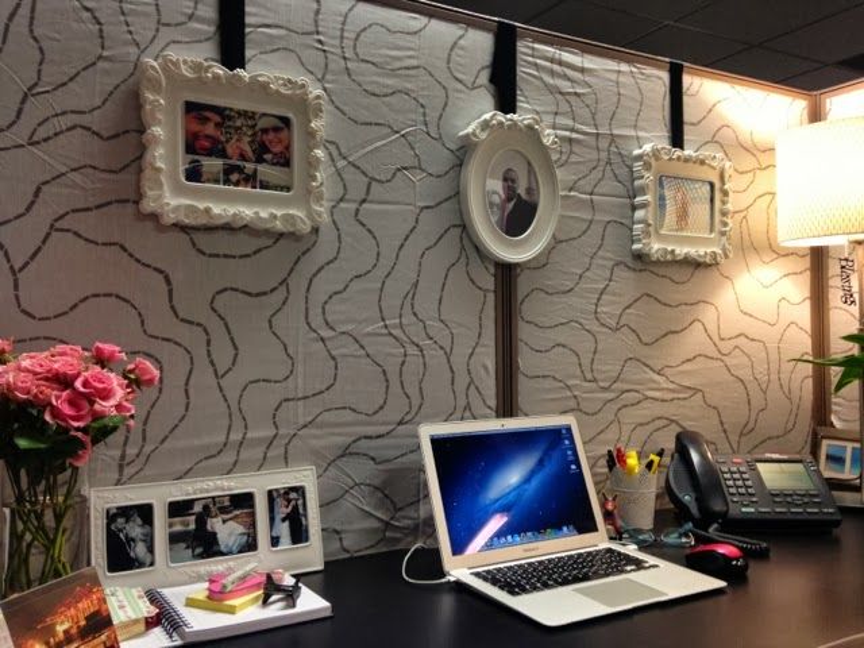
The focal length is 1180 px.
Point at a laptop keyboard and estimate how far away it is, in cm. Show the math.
Position in the image: (562, 570)
Opposite edges: (473, 574), (655, 564)
Apparent size = √((655 - 473)² + (574 - 564)²) = 182 px
Physical size ≈ 25.4 cm
Depth = focal length × physical size / apparent size = 1180 × 25.4 / 182 = 164.7 cm
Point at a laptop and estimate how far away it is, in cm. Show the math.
Position in the image: (536, 524)
Opposite edges: (420, 432), (655, 602)
Apparent size = √((655 - 420)² + (602 - 432)²) = 290 px
Physical size ≈ 42.0 cm
Depth = focal length × physical size / apparent size = 1180 × 42.0 / 290 = 170.9 cm
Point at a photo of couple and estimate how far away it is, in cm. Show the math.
Position in the image: (236, 147)
Opposite edges: (184, 132), (290, 162)
Apparent size = √((290 - 184)² + (162 - 132)²) = 110 px
Physical size ≈ 15.8 cm
Depth = focal length × physical size / apparent size = 1180 × 15.8 / 110 = 169.5 cm
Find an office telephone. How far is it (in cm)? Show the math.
Position in the image: (748, 489)
Opposite edges: (667, 474), (836, 505)
Apparent size = √((836 - 667)² + (505 - 474)²) = 172 px
Physical size ≈ 27.8 cm
Depth = focal length × physical size / apparent size = 1180 × 27.8 / 172 = 190.7 cm
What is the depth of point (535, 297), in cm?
193.5
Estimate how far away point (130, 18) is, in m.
1.62
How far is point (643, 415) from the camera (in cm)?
204.9
